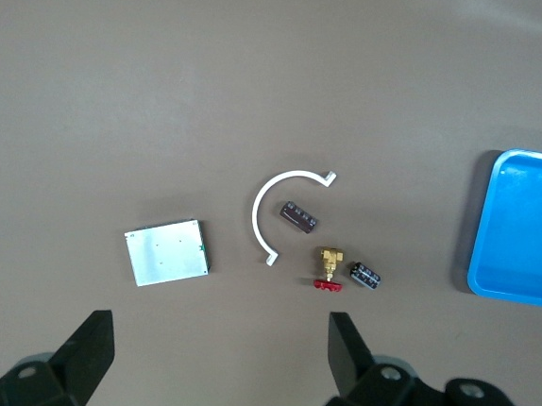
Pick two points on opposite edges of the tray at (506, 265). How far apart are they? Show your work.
Real size ≈ 26.1 cm
Edges: (505, 152), (505, 299)
Size in the image = 299 - 152 = 147 px
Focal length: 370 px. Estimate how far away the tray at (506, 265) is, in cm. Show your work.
Distance = focal length × real size / size in the image = 370 × 26.1 / 147 = 65.7 cm
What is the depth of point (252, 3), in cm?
62.7
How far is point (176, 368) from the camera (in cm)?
70.0
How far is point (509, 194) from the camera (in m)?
0.65
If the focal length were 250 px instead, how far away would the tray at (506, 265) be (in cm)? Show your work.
Distance = focal length × real size / size in the image = 250 × 26.1 / 147 = 44.4 cm
